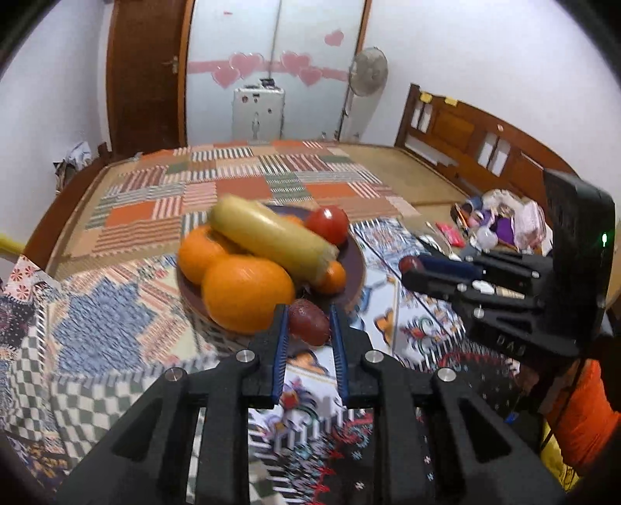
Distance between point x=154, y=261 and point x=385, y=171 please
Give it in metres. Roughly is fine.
1.11 m.
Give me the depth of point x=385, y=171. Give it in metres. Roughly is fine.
1.11 m.
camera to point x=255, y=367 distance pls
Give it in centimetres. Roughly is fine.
7 cm.
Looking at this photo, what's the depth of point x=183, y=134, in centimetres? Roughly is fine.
160 cm.
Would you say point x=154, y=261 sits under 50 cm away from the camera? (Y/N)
Y.
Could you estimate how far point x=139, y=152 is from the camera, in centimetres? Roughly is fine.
193 cm.
